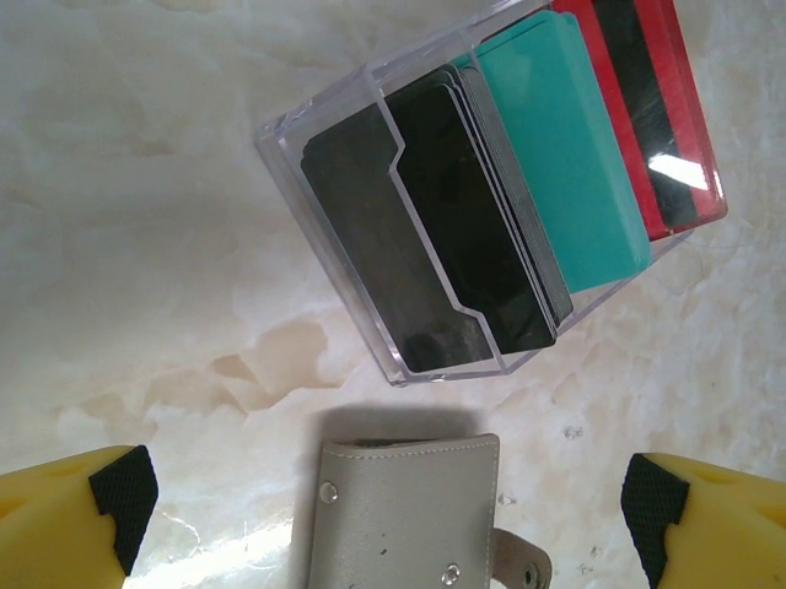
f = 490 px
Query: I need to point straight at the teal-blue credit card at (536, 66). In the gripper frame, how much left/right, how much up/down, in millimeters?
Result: 44 mm right, 71 mm up.
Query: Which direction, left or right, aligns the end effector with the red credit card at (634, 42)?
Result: Right.
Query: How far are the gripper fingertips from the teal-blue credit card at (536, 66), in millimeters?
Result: 125 mm.
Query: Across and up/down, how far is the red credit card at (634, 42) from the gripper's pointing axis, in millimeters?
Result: 80 mm right, 79 mm up.
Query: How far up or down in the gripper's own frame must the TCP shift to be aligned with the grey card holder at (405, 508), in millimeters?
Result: 69 mm down.
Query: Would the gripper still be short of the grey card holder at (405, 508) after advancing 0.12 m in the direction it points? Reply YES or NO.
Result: NO.
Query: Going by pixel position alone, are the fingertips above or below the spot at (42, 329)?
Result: Below.
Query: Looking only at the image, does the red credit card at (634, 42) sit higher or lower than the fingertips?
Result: Higher.
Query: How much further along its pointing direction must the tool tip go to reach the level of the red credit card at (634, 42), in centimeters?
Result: 11 cm.
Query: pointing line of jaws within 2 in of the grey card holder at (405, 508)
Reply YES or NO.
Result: NO.
